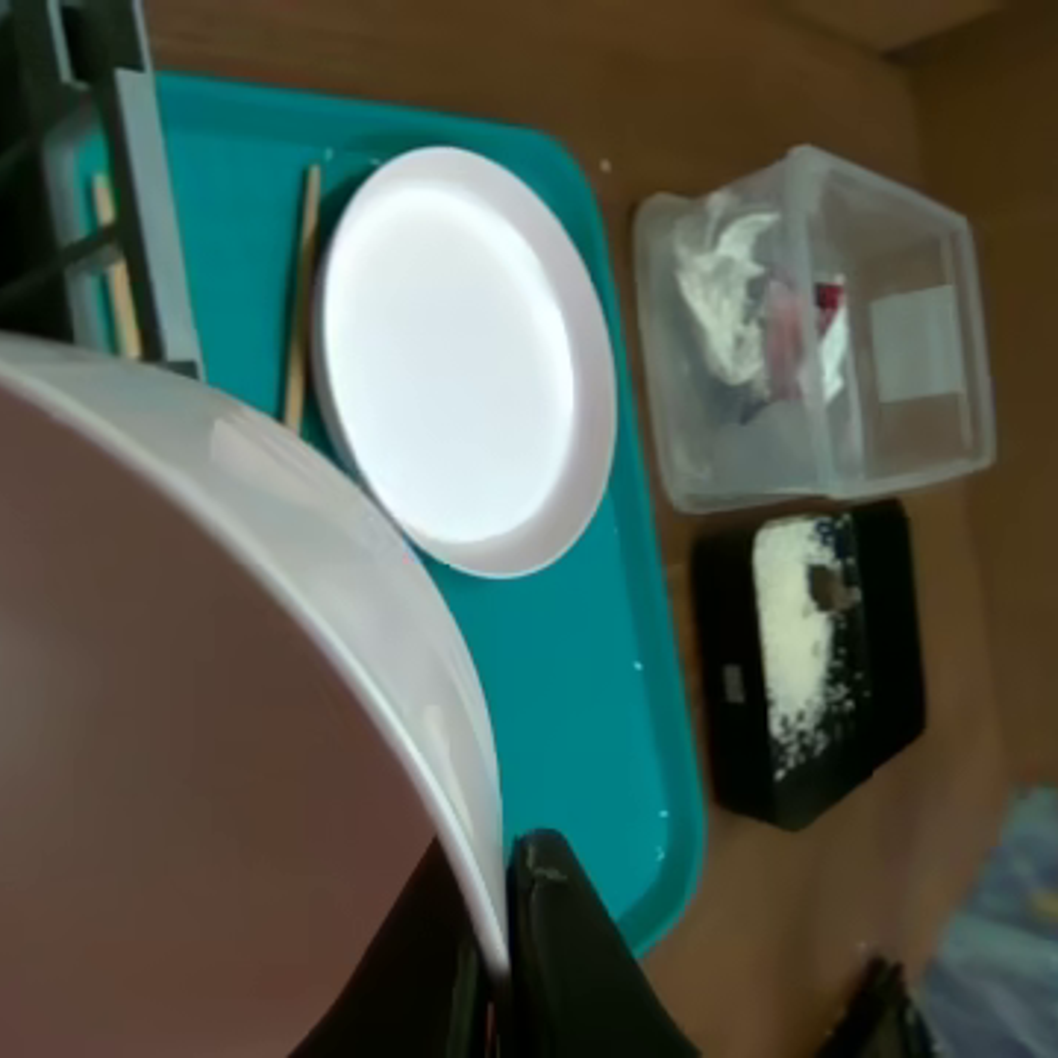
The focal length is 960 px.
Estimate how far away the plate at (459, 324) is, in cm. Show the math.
Actual span ~ 18.0 cm
Edge pixels: (455, 150), (475, 572)
Span in the image = sqrt((475 - 455)**2 + (572 - 150)**2) = 422 px
Depth = focal length * actual span / span in the image = 960 * 18.0 / 422 = 40.9 cm
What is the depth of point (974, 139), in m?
0.948
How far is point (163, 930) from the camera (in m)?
0.139
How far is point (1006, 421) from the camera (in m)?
0.984
